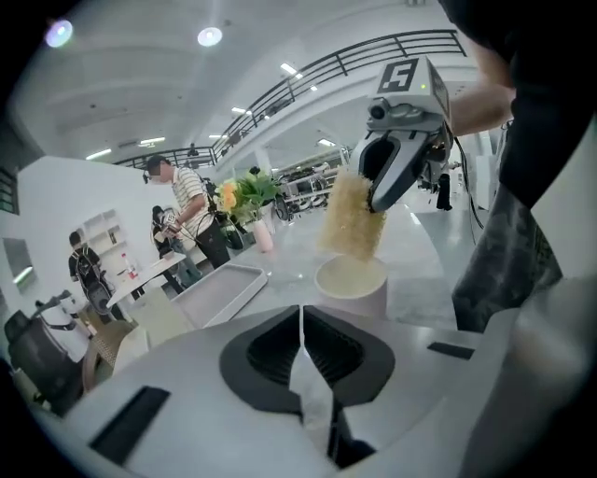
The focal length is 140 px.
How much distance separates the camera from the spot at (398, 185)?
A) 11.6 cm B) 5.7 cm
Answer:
A
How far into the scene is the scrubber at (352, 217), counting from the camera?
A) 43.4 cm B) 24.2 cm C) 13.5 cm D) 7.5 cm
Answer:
C
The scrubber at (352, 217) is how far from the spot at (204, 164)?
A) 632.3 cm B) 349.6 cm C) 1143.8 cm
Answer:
A
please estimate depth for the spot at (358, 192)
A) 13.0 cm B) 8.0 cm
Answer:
A
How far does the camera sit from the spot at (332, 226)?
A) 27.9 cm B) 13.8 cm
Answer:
B
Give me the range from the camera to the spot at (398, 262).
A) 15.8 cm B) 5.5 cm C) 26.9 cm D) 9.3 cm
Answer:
C
